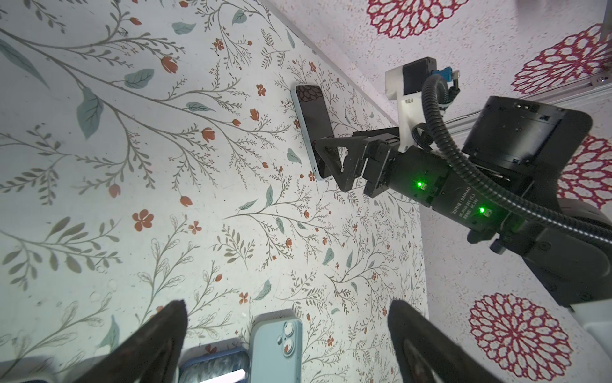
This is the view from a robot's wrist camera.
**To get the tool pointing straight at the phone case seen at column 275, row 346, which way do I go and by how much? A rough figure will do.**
left 1 centimeter / down 19 centimeters

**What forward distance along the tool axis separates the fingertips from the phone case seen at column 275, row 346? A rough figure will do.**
around 9 centimeters

